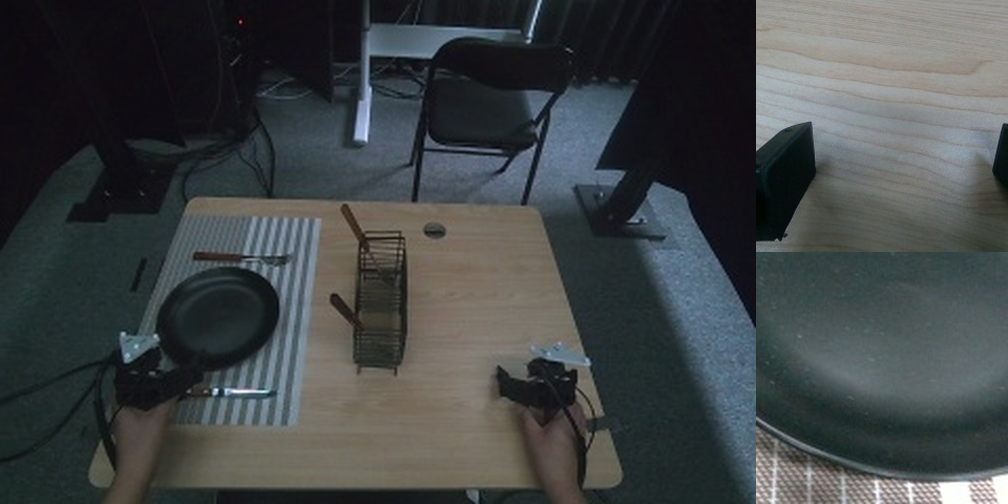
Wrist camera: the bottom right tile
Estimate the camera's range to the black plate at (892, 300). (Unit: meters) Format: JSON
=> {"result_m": 0.196}
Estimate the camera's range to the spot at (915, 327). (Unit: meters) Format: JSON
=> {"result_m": 0.190}
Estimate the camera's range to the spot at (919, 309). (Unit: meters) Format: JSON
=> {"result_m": 0.197}
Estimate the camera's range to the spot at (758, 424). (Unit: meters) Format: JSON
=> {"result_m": 0.128}
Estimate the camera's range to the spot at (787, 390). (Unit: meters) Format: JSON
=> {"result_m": 0.155}
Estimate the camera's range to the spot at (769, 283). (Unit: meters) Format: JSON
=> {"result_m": 0.185}
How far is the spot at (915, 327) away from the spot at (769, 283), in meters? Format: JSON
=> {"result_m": 0.073}
